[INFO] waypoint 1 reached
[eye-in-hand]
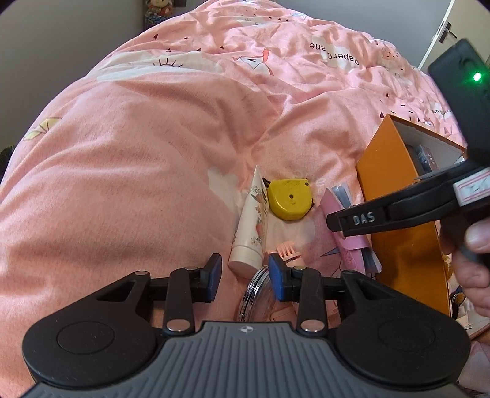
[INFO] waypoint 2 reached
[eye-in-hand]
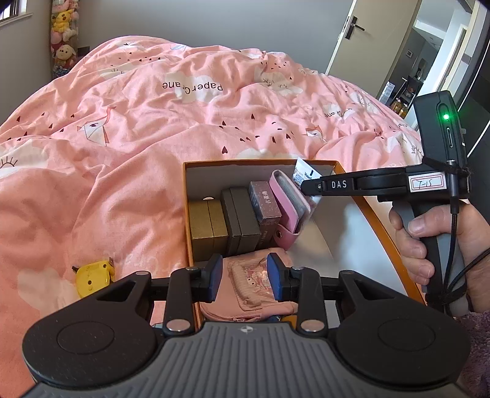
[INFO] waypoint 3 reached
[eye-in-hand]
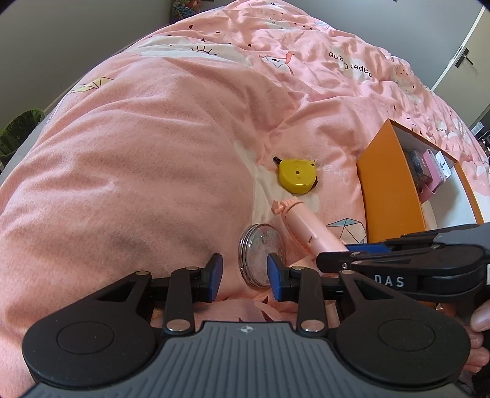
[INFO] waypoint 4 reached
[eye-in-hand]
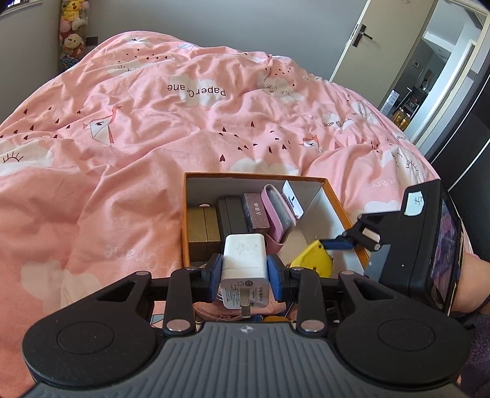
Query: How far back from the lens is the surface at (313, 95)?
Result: It's 85.2 centimeters away.
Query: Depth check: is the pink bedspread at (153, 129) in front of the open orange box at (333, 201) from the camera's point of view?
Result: No
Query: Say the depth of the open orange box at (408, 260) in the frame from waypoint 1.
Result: About 18.6 centimeters.
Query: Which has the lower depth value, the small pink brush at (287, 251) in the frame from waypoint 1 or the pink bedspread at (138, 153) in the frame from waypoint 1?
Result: Looks like the pink bedspread.
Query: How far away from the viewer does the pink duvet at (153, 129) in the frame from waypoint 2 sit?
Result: Approximately 39.2 centimeters.
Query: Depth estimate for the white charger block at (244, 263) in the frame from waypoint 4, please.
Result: Its depth is about 13.3 centimeters.
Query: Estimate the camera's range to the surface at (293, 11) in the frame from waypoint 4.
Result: Approximately 136.0 centimeters.
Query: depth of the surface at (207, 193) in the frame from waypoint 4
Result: Maybe 30.0 centimeters.
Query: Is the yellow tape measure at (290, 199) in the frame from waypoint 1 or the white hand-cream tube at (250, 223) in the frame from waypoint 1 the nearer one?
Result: The white hand-cream tube is closer.
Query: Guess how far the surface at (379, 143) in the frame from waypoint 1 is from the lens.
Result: About 26.7 centimeters from the camera.
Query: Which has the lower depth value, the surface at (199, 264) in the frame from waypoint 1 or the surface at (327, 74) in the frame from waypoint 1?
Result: Looks like the surface at (199, 264) in the frame from waypoint 1.
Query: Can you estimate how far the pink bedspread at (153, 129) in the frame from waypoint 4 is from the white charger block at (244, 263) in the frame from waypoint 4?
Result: Looks like 38.4 centimeters.
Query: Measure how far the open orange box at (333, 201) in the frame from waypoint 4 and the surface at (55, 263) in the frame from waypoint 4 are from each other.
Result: Close to 40.5 centimeters.
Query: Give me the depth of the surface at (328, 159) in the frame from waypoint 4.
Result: Around 48.3 centimeters.
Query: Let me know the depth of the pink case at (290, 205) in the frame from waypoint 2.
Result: The pink case at (290, 205) in the frame from waypoint 2 sits about 25.3 centimeters away.
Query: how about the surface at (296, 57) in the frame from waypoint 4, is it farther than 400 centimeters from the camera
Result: No
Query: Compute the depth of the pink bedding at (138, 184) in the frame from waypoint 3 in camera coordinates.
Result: 12.3 centimeters.
